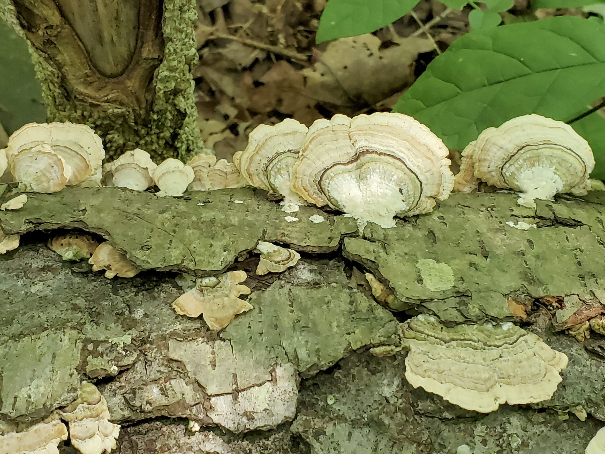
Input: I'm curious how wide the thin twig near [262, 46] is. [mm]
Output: 4 mm.
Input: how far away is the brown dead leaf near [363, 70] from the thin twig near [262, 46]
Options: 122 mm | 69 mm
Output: 69 mm
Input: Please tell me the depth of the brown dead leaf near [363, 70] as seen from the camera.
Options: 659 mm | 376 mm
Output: 376 mm
